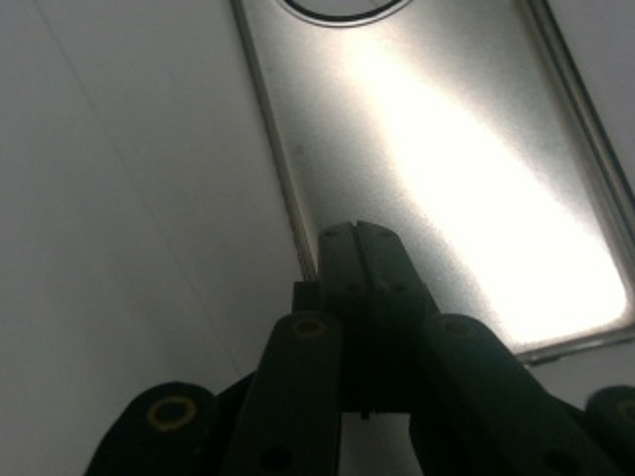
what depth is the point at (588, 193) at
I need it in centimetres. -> About 10.9 centimetres.
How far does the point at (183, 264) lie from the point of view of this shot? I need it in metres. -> About 0.127 metres.
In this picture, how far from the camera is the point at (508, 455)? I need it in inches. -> About 1.8 inches.
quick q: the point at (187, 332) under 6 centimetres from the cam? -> No.
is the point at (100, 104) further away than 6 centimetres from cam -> Yes.
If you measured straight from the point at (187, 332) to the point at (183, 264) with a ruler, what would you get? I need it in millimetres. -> About 20 millimetres.
